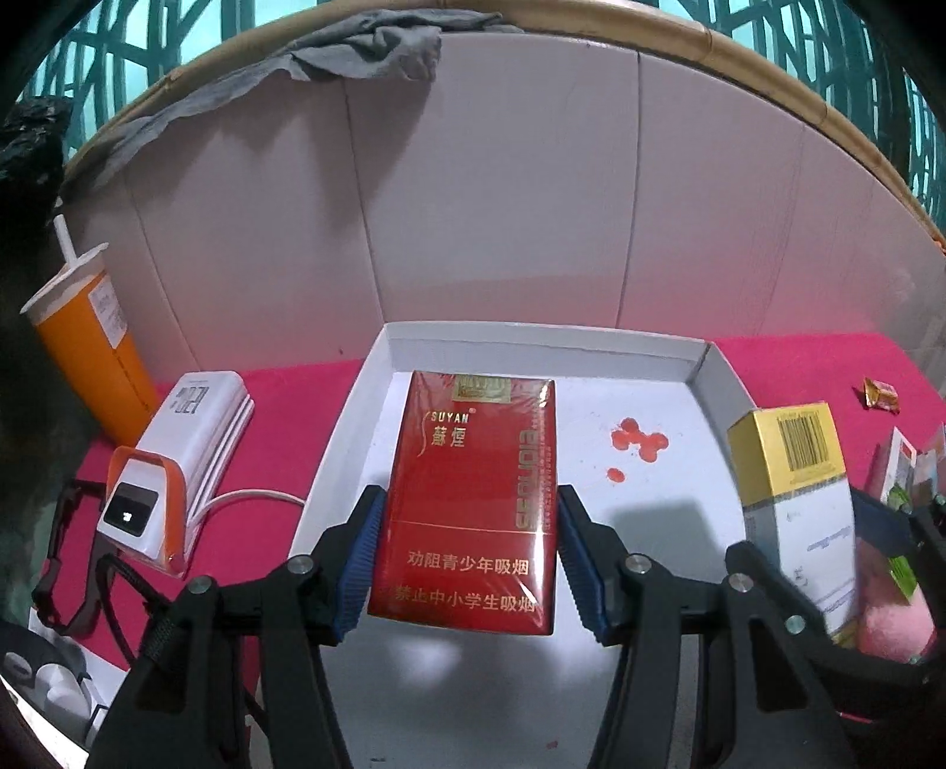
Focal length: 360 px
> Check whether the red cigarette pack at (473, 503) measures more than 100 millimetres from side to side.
Nope.
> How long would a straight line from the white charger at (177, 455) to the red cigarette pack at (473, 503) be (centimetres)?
19.2 centimetres.
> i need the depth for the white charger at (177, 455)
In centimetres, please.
16.8 centimetres.
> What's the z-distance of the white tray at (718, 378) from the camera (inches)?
8.9 inches.
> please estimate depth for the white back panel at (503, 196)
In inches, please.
8.6 inches.
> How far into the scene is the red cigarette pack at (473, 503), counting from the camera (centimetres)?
10.3 centimetres.
